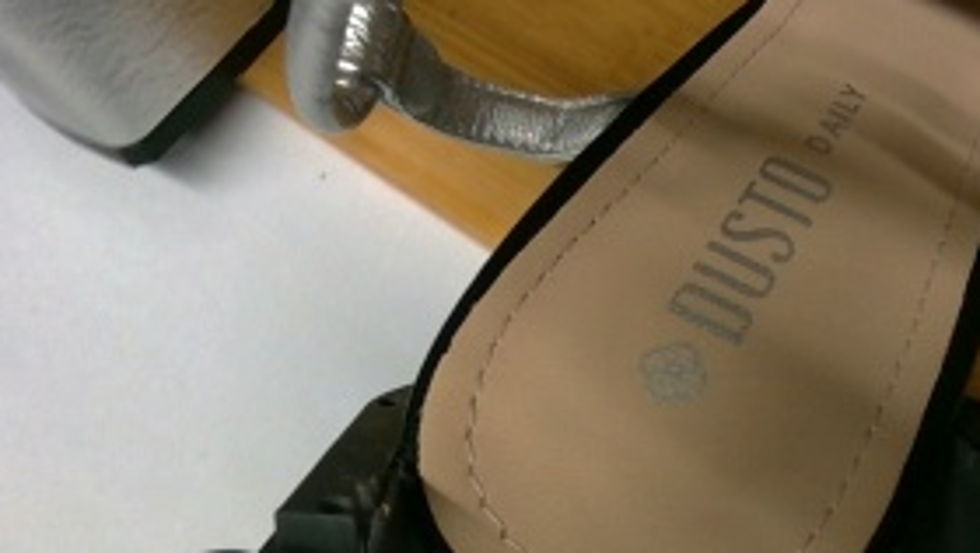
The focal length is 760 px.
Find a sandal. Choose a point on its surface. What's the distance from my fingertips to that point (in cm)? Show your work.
Where the fingertips would meet: pixel (664, 428), depth ≈ 11.2 cm
Sandal: pixel (684, 400), depth ≈ 8.1 cm
Ahead = object depth − fingertip depth = 8.1 − 11.2 = -3.1 cm
Right of the fingertips ≈ 0.0 cm
Down from the fingertips ≈ -0.5 cm
Distance = √(ahead² + right² + down²) = √((-3.1)² + 0.0² + (-0.5)²) = 3.1 cm
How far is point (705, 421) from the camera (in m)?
0.08
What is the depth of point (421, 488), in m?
0.08
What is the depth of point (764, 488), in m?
0.08
